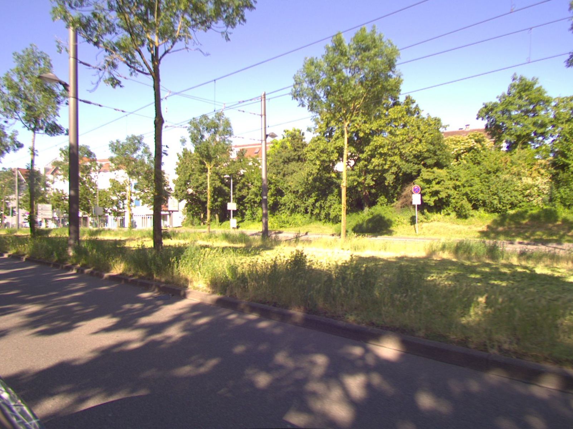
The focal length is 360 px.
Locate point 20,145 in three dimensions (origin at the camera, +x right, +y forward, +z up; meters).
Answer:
(-17.49, 23.54, 4.41)

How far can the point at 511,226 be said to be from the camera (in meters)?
22.0

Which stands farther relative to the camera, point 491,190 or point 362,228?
point 362,228

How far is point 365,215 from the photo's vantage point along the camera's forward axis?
3052 centimetres

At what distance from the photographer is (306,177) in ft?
118

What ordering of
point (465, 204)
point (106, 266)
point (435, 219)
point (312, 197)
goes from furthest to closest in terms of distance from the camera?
point (312, 197)
point (435, 219)
point (465, 204)
point (106, 266)

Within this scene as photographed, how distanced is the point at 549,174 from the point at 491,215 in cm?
411

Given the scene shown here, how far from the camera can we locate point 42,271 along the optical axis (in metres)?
10.6

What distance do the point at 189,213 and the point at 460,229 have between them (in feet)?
127

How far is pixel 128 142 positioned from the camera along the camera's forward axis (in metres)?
29.3

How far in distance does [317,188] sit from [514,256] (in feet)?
86.0

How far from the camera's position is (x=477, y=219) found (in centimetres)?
2389

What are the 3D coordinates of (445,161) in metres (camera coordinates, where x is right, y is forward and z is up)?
(11.40, 25.57, 3.70)

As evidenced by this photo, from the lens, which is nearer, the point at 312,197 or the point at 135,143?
the point at 135,143

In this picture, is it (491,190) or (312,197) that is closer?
(491,190)

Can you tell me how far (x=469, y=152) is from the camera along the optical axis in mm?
27859

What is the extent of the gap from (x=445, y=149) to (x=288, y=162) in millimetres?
22585

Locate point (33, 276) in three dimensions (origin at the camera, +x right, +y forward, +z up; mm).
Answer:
(-6758, 9567, -1618)

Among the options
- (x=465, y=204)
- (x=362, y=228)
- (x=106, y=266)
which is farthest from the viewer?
(x=362, y=228)

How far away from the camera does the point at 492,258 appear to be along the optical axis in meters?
11.1

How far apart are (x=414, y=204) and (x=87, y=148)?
106 feet

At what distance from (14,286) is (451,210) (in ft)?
83.1

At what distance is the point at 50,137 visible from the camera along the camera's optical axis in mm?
16412
